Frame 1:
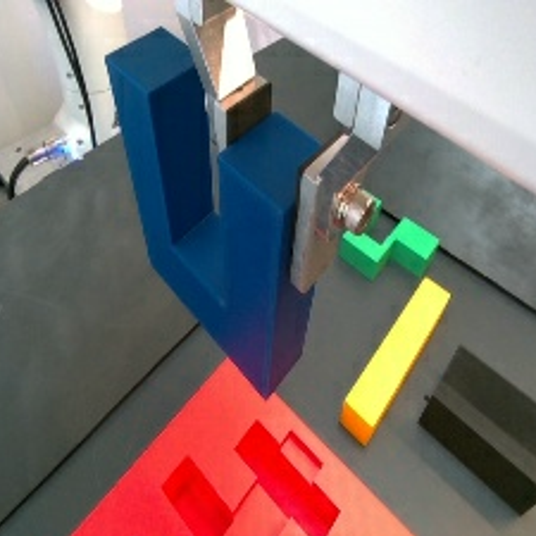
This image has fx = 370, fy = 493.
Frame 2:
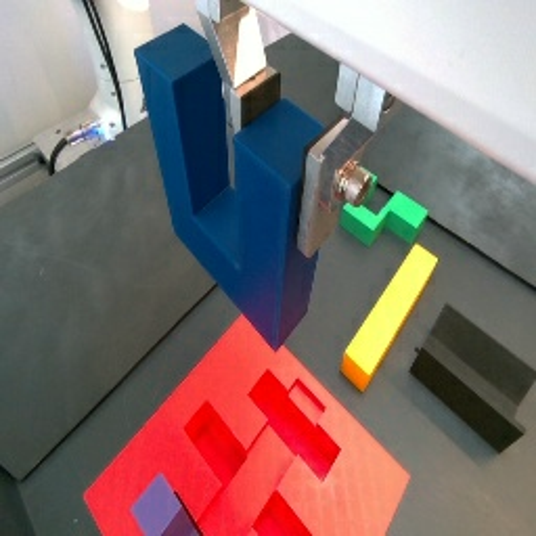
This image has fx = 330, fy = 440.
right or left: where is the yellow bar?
right
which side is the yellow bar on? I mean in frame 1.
right
